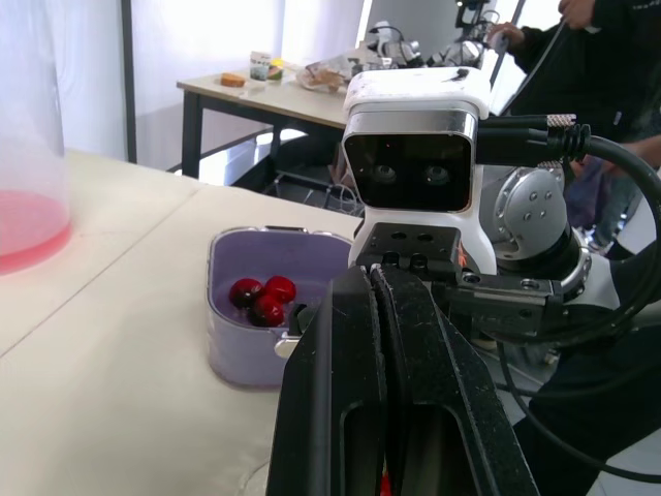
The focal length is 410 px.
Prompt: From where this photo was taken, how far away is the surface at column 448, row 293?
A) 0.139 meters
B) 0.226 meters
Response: A) 0.139 meters

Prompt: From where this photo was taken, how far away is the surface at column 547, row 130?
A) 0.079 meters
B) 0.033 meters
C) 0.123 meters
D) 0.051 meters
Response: C) 0.123 meters

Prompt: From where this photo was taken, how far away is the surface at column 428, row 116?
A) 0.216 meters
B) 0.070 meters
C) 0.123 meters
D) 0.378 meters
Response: C) 0.123 meters

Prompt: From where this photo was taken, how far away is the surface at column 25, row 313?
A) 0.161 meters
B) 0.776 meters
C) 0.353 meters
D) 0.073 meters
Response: C) 0.353 meters

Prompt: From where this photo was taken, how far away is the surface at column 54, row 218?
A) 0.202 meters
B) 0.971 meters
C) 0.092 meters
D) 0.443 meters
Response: D) 0.443 meters

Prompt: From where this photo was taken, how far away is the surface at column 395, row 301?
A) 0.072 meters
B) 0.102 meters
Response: A) 0.072 meters

